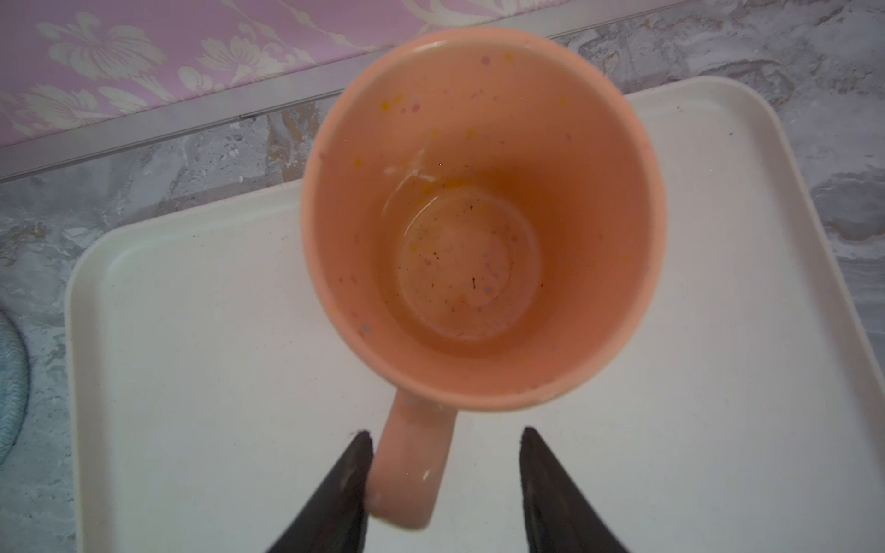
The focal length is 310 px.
| gripper lateral delta to the pale tray at column 215, row 358 | 12.0 cm to the left |
| wrist image vertical delta from the gripper axis to the peach-orange cup at column 483, row 215 | 3.9 cm up |
| L/R of the peach-orange cup at column 483, row 215 w.r.t. gripper | right |
